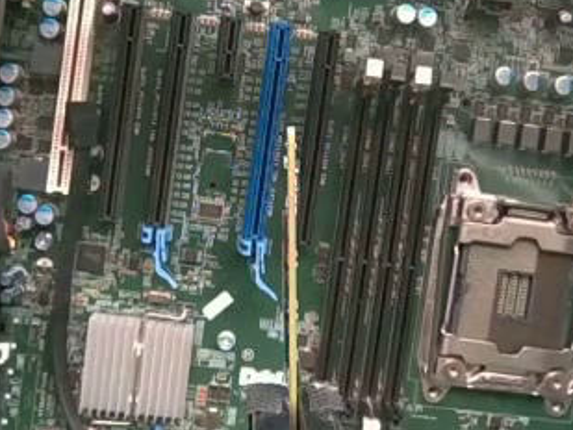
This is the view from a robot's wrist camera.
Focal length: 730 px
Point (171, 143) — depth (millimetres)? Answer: 304 millimetres
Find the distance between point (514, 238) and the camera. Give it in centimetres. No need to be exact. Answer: 32 centimetres
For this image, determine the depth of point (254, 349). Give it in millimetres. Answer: 319 millimetres
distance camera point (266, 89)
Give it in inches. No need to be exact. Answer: 12 inches
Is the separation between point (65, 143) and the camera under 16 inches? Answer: yes
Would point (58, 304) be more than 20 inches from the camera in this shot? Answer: no
